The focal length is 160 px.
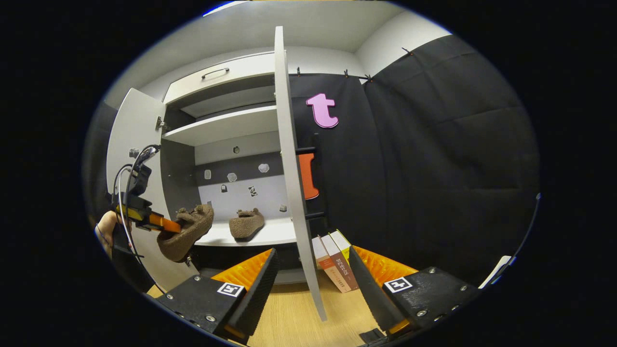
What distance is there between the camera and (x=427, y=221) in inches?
27.82

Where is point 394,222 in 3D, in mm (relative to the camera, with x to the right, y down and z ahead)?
(629, 378, 972)

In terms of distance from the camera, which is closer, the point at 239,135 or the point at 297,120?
the point at 239,135

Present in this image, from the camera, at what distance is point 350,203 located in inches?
38.74

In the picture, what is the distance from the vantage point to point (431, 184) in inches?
27.24

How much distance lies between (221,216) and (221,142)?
0.425m

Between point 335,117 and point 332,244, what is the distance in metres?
0.884

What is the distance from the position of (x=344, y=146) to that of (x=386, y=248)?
3.229ft

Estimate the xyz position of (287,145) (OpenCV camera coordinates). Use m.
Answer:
(-0.024, -0.040, 0.168)

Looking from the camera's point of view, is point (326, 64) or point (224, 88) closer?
point (224, 88)

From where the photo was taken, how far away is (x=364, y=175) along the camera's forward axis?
1.000m

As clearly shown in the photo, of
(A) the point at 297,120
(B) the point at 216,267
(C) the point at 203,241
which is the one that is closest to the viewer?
(C) the point at 203,241

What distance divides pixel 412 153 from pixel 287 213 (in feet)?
2.785

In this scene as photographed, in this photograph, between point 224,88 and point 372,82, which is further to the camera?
point 372,82

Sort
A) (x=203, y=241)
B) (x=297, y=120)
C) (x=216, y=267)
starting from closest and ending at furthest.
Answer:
1. (x=203, y=241)
2. (x=216, y=267)
3. (x=297, y=120)

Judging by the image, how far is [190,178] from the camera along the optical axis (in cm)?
58.7

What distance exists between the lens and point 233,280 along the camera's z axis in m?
0.076

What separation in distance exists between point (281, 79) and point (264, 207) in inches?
25.91

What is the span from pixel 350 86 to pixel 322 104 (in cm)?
36.7

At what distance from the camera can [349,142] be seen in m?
0.988

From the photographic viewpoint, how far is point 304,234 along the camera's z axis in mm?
176

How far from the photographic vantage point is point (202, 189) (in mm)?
656

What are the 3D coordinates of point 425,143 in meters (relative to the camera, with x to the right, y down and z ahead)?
(0.685, -0.223, 0.698)
